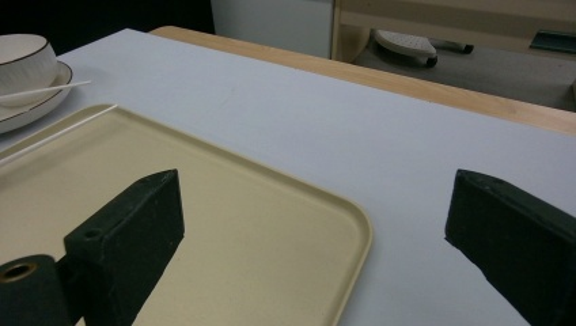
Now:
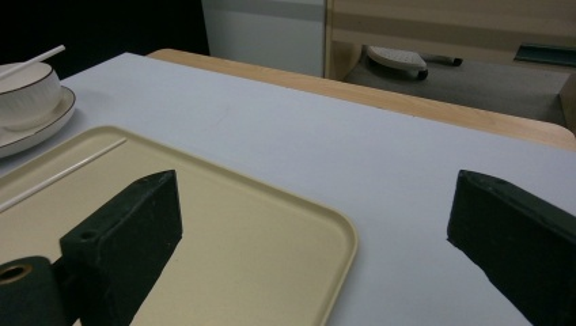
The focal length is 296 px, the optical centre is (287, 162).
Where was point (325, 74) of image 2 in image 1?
[332, 57]
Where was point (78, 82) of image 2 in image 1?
[76, 57]
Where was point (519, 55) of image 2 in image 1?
[535, 42]
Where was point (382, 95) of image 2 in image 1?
[396, 80]
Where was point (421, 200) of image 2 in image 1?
[439, 191]
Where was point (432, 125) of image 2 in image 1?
[450, 112]
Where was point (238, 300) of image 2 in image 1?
[244, 293]
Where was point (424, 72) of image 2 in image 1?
[433, 59]
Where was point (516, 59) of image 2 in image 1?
[532, 46]
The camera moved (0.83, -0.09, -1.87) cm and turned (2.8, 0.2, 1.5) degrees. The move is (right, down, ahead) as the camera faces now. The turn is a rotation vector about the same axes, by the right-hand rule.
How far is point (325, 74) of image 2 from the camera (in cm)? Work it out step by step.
Same point in image 1: (332, 57)
Lens distortion: small
Without the rotation = (332, 57) rotated by (-2.8, -0.2, -1.5) degrees = (328, 72)
Parallax in x = 328 - 325 = 3 px, too small to triangulate
Depth by eye ≈ 154.6 cm
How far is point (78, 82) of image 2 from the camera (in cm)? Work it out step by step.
Same point in image 1: (76, 57)
Lens distortion: small
Without the rotation = (76, 57) rotated by (-2.8, -0.2, -1.5) degrees = (75, 78)
Parallax in y = 78 - 82 = -4 px, too small to triangulate
Depth by eye ≈ 53.7 cm
